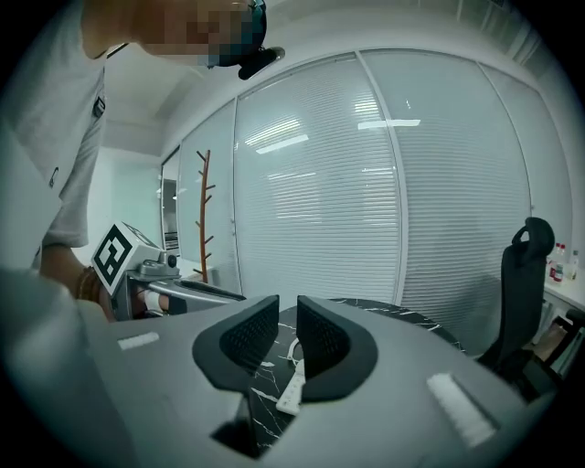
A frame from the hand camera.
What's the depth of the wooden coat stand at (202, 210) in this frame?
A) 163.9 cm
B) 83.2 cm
B
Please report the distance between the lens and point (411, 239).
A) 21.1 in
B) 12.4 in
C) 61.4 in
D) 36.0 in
A
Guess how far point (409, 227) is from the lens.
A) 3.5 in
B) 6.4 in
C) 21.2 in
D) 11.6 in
C
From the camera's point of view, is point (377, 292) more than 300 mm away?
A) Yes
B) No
A
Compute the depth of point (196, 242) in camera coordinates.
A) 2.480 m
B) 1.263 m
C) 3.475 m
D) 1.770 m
B
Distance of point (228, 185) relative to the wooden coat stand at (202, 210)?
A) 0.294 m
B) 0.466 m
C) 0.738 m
A
